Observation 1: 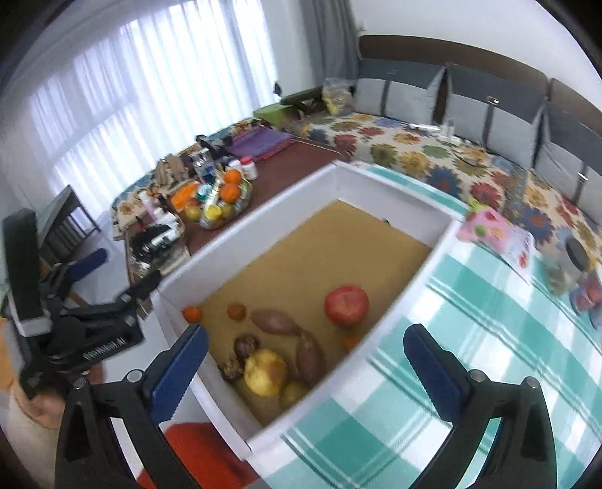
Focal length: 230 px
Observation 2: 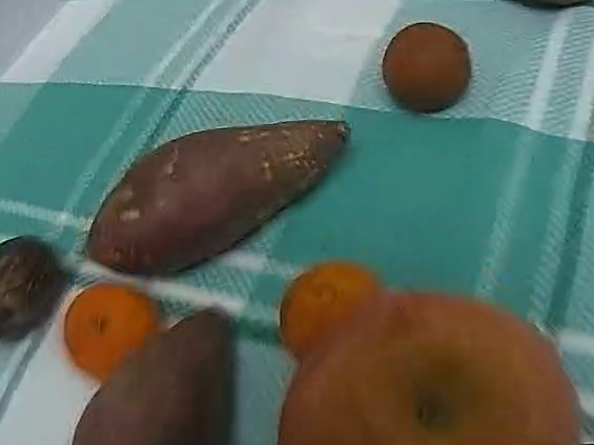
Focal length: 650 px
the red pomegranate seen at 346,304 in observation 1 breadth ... 7 cm
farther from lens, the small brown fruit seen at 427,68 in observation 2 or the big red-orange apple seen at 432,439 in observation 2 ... The small brown fruit
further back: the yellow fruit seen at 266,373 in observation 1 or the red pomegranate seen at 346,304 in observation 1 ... The red pomegranate
